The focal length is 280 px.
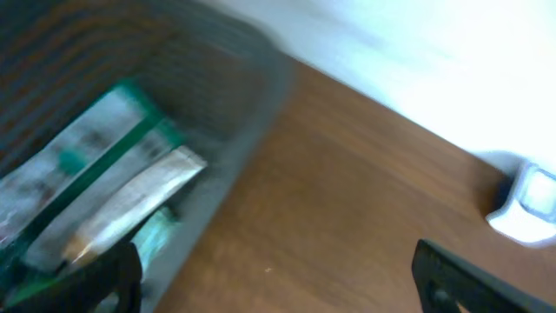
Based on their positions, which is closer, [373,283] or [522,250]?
[373,283]

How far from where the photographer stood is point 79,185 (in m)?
0.41

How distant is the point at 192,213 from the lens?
0.45m

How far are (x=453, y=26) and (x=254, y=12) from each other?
1.291ft

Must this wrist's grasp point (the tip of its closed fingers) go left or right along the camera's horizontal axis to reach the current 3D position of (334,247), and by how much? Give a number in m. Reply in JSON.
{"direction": "right", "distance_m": 0.098}

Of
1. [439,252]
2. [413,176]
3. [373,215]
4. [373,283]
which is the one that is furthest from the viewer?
[413,176]

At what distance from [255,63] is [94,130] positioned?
359mm

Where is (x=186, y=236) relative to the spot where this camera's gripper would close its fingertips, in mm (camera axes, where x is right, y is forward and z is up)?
(-146, 351, -92)

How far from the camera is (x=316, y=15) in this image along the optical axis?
548mm

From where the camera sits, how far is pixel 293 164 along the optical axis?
55.1 cm

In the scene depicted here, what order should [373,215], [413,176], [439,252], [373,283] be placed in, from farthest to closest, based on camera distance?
[413,176] → [373,215] → [373,283] → [439,252]

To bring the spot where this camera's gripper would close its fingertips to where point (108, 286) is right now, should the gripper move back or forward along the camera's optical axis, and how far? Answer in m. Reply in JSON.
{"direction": "back", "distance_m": 0.019}

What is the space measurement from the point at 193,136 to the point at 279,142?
0.17m

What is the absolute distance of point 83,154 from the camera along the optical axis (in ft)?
1.34

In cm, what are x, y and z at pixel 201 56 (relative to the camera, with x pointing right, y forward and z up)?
(-17.0, 62.2, 22.4)

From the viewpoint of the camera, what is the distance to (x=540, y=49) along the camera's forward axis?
0.41m

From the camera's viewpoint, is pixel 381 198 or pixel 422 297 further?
pixel 381 198

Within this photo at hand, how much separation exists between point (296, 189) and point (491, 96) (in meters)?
0.39

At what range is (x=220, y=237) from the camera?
475 mm

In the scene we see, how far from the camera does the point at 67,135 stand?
0.40 metres

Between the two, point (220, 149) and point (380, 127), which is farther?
point (380, 127)

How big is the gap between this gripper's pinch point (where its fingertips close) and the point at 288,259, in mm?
407

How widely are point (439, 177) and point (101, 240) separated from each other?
2.036 ft

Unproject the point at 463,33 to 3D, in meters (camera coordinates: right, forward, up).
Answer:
(0.292, 0.441, 0.196)

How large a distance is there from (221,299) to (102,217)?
0.21 meters

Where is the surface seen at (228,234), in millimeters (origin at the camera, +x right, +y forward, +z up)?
(-86, 479, -131)

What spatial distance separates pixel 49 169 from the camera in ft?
1.27
